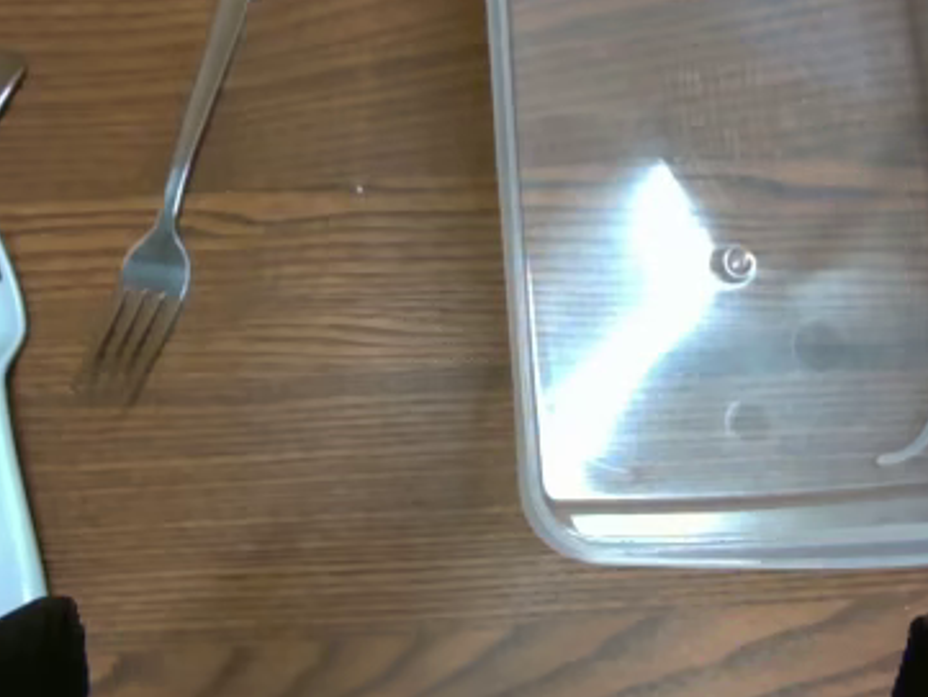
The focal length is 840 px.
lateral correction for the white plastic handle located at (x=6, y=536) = left
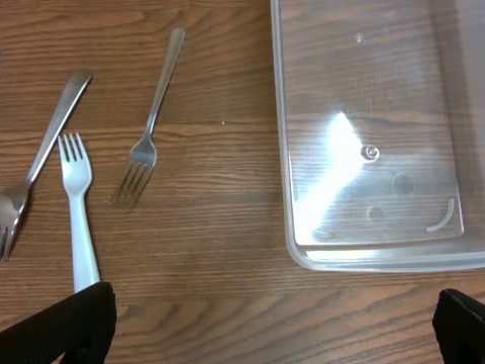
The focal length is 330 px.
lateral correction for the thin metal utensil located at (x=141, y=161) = left
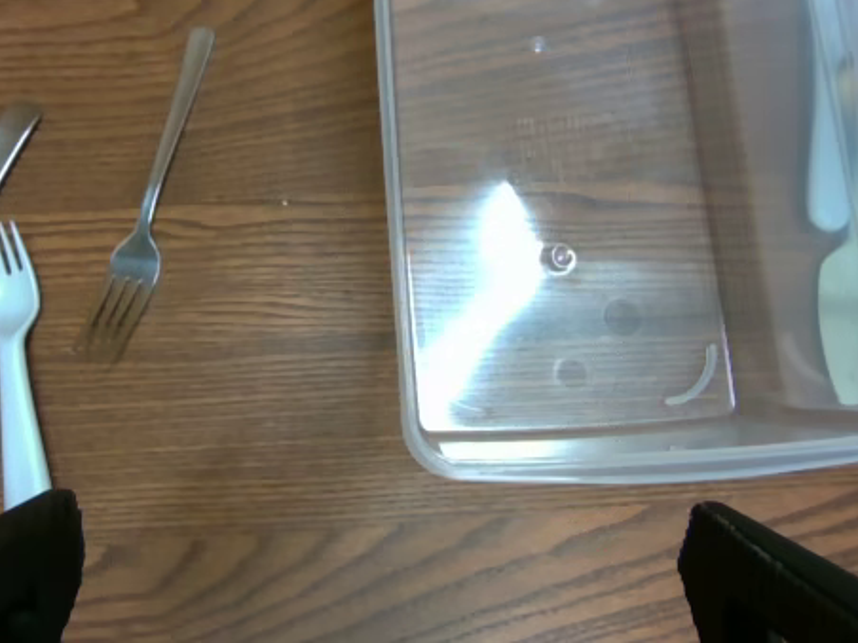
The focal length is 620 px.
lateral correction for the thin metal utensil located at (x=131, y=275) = left
